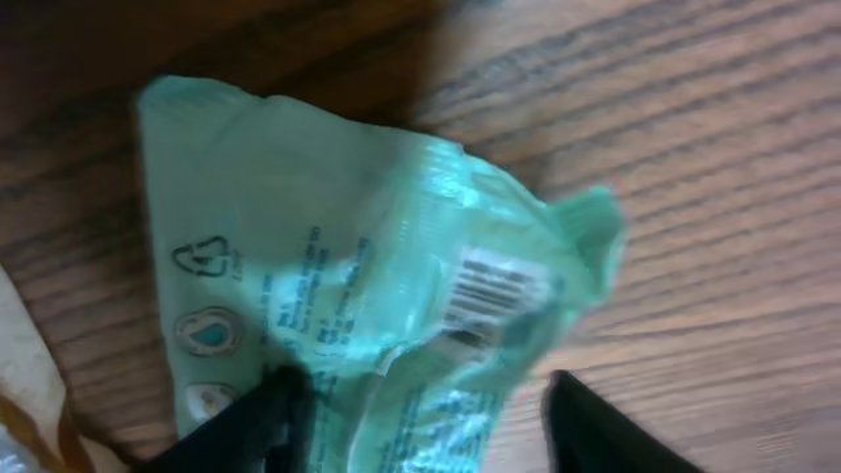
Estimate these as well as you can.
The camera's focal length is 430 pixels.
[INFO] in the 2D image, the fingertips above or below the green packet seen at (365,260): below
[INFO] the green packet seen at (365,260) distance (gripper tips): 37 millimetres
